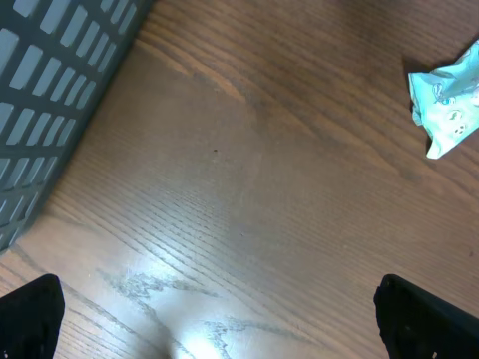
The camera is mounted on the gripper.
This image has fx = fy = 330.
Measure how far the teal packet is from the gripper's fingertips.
approximately 11.2 in
